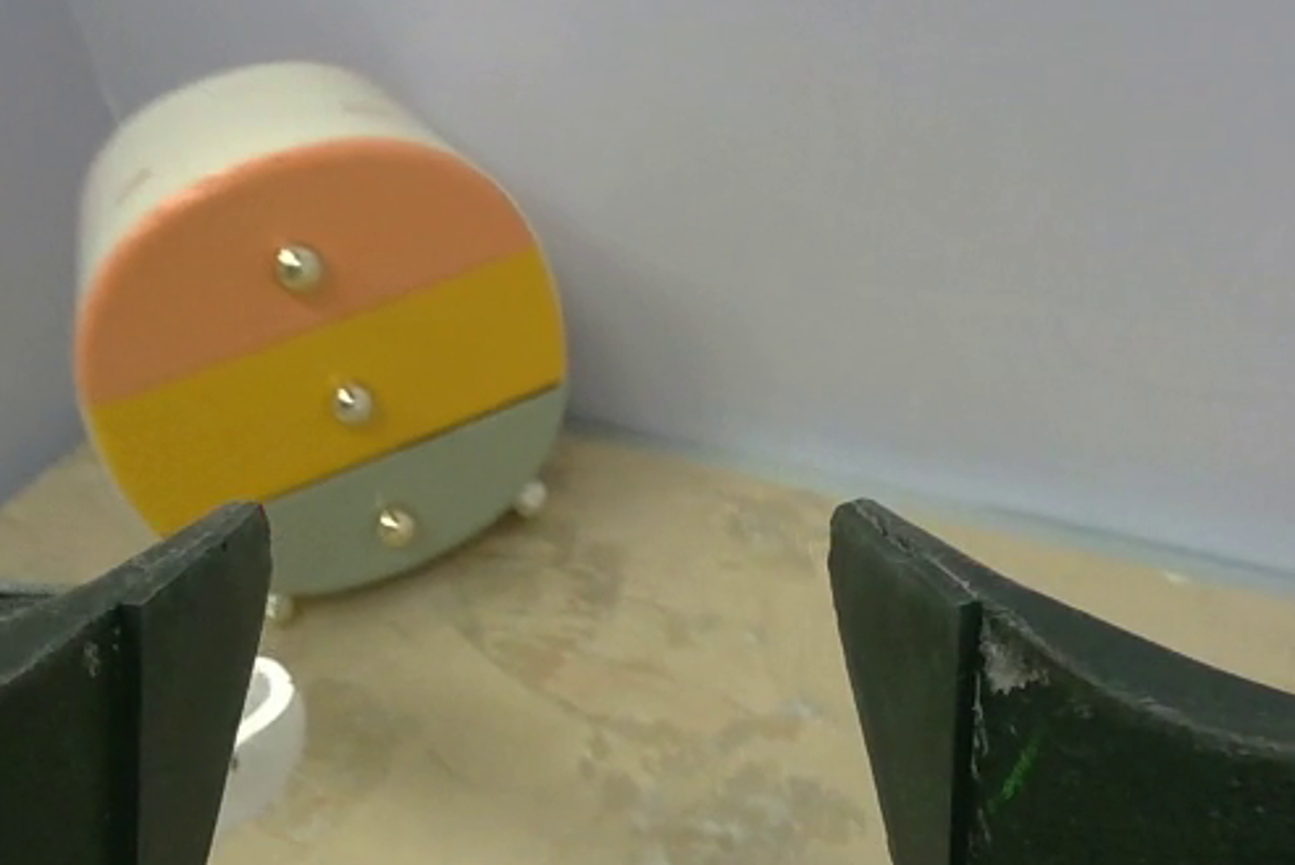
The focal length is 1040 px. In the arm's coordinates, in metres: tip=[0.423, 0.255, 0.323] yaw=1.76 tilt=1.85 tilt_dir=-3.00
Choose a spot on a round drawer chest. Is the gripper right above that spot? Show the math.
Round drawer chest: at (319, 308)
Where the gripper would land: below the picture
Gap right in the picture ≈ -0.130 m
Gap up in the picture ≈ 0.298 m
Picture right, in the arm's axes = (cos(yaw), sin(yaw)) = (cos(1.76), sin(1.76)) = (-0.188, 0.982)
Picture up, in the arm's axes = (-sin(yaw), cos(yaw)) = (-0.982, -0.188)
Move = gap right · picture right + gap up · picture up = -0.130 · (-0.188, 0.982) + 0.298 · (-0.982, -0.188) = (-0.268, -0.184) m
New position = tip + move = (0.423, 0.255) + (-0.268, -0.184) = (0.155, 0.071) m
Length of the move = √((-0.268)² + (-0.184)²) = 0.325 m
Lined up (within 0.02 m)? 0.325 ≥ 0.02, so no
